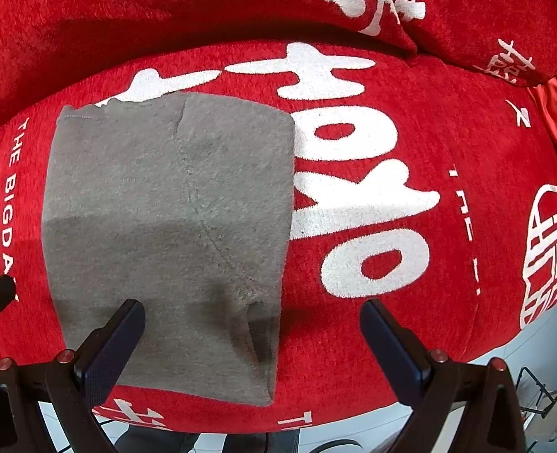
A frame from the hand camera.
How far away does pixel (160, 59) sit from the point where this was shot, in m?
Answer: 0.238
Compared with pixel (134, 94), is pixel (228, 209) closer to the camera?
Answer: yes
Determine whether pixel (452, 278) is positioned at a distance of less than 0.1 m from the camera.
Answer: no
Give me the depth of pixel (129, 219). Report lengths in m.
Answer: 0.160
